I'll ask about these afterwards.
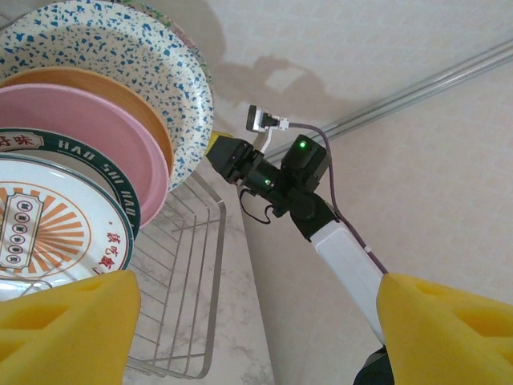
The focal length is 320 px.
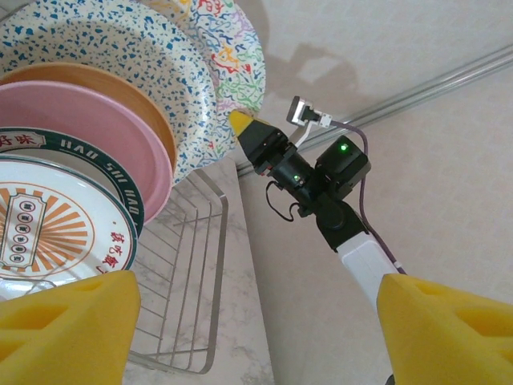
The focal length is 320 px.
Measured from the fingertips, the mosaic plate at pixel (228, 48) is 393 millimetres away.
